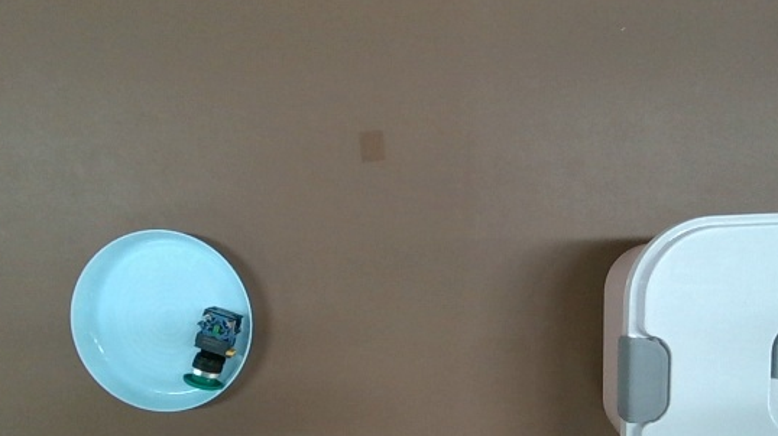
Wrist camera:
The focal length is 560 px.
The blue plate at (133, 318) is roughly eighteen centimetres across.
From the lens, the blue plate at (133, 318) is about fifty-seven centimetres away.
